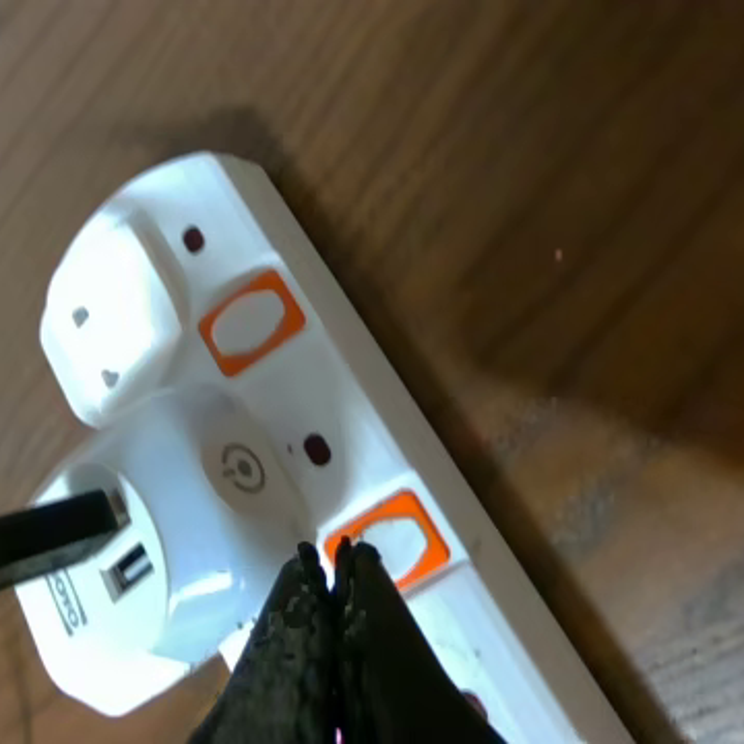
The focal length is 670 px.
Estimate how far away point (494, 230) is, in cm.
13.6
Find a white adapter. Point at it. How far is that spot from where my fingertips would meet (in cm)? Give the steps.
Where the fingertips would meet: at (308, 615), depth ≈ 9.5 cm
White adapter: at (263, 447), depth ≈ 12.5 cm
Forward = object depth - fingertip depth = 12.5 - 9.5 = 3.0 cm
Right of the fingertips ≈ -0.8 cm
Down from the fingertips ≈ -2.0 cm
Total distance = sqrt(forward^2 + right^2 + down^2) = sqrt(3.0^2 + (-0.8)^2 + (-2.0)^2) = 3.7 cm
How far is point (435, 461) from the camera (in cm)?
13.7
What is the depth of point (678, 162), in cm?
11.6
